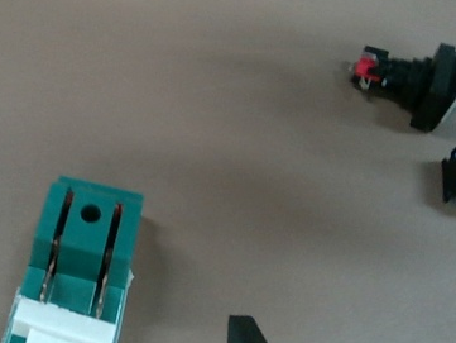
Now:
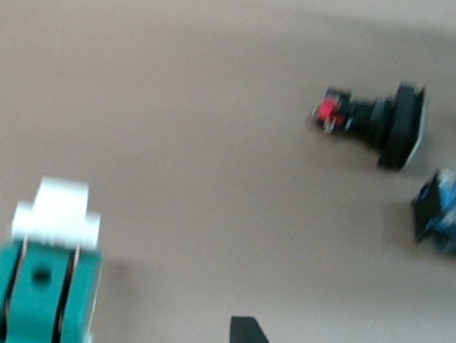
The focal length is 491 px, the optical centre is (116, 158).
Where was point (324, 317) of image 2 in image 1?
[353, 267]
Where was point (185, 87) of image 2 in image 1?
[220, 40]
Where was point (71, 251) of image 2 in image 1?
[117, 192]
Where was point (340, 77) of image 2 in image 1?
[376, 36]
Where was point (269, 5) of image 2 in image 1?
out of view
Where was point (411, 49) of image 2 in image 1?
[449, 10]
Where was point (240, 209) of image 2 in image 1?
[274, 162]
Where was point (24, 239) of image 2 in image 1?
[71, 180]
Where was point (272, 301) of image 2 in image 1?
[303, 251]
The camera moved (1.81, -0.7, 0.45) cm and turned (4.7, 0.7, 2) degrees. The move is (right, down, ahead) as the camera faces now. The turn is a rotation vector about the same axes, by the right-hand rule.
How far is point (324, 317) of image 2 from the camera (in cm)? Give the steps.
In image 1: (353, 267)
Lens distortion: small
Without the rotation = (353, 267) rotated by (-4.7, -0.7, -2) degrees = (355, 301)
Disparity in x = 355 − 324 = 31 px
Pixels from centre = 355 − 116 = 239 px
Depth = (focal length × move right − pixels from centre × move ahead) / disparity = (491 × 1.81 − 239 × 0.45) / 31 = (888.71 − 107.55) / 31 = 781.16 / 31 = 25.2 cm
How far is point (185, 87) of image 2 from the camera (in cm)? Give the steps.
In image 1: (220, 40)
Lens distortion: small
Without the rotation = (220, 40) rotated by (-4.7, -0.7, -2) degrees = (209, 79)
Disparity in x = 209 − 185 = 24 px
Pixels from centre = 209 − 116 = 93 px
Depth = (focal length × move right − pixels from centre × move ahead) / disparity = (491 × 1.81 − 93 × 0.45) / 24 = (888.71 − 41.85) / 24 = 846.86 / 24 = 35.3 cm
